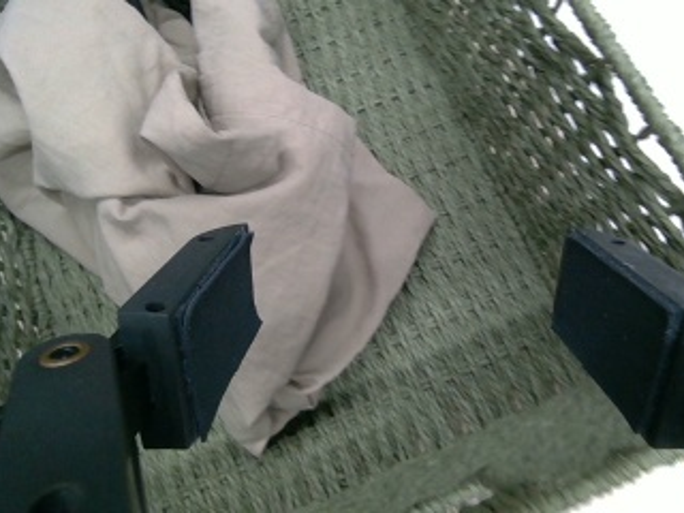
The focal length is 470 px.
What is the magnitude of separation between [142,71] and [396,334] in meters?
0.16

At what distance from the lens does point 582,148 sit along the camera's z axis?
17.3 cm

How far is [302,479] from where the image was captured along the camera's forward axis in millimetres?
220

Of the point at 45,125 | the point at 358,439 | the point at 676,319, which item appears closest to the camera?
the point at 676,319

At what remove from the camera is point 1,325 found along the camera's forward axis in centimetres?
22.1

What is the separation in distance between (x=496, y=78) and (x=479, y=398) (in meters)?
0.15

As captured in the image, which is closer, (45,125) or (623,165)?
(623,165)

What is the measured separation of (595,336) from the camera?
87 millimetres

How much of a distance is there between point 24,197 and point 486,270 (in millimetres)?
242

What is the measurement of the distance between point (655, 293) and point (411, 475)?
0.17m

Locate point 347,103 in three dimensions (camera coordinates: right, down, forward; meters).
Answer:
(0.004, -0.089, 0.272)

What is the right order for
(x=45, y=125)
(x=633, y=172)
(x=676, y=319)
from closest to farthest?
1. (x=676, y=319)
2. (x=633, y=172)
3. (x=45, y=125)

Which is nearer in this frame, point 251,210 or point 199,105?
point 251,210

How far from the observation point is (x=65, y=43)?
180 mm

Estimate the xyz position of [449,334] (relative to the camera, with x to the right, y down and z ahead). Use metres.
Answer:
(0.055, 0.040, 0.233)

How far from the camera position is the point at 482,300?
0.775ft

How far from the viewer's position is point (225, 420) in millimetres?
195

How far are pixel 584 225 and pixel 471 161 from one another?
84 millimetres

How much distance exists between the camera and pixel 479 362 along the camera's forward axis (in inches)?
9.00

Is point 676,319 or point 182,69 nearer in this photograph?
point 676,319

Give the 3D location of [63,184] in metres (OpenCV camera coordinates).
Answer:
(-0.109, -0.028, 0.190)

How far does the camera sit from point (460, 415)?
0.22 m

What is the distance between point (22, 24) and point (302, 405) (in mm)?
187
